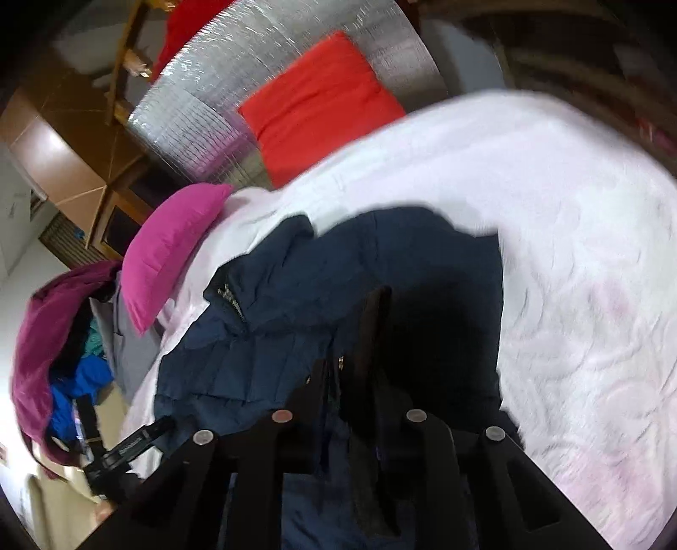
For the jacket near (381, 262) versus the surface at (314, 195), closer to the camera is the jacket near (381, 262).
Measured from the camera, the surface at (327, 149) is 20.9 inches away.
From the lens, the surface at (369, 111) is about 19.1 inches away.
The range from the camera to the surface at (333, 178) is 16.5 inches.
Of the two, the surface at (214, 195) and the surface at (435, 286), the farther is the surface at (214, 195).
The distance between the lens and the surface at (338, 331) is 7.5 inches.
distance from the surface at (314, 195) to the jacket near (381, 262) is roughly 11.2 inches
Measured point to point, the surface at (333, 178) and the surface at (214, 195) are 9.9 inches apart.
